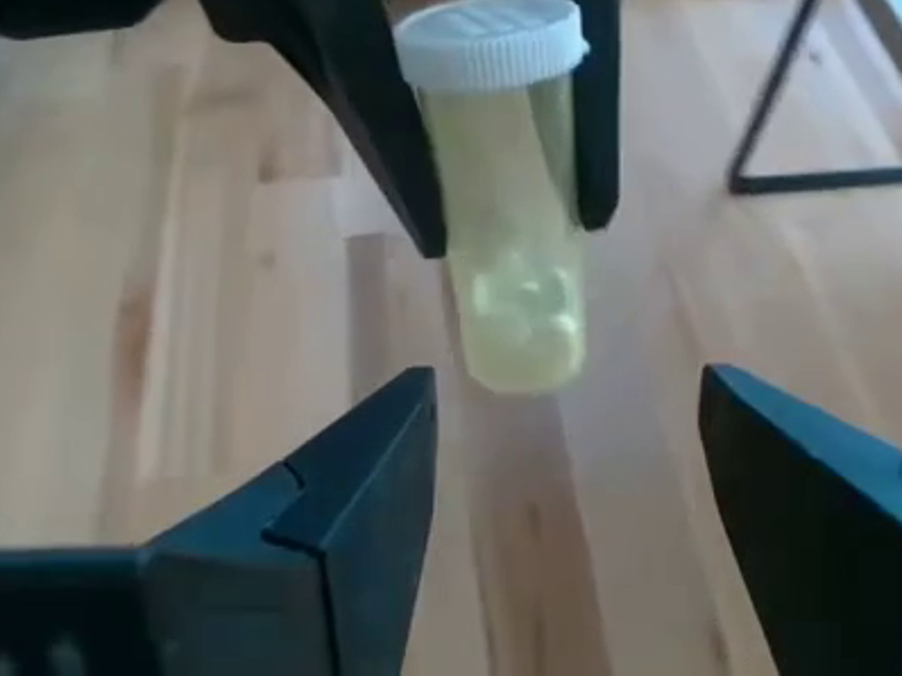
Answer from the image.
Specify the displacement of the fingertips to the pale yellow medicine bottle, resolved along the gripper's left-right, up-down and forward-back axes. In inches, please.
Answer: left by 0.5 inches, up by 1.9 inches, forward by 0.3 inches
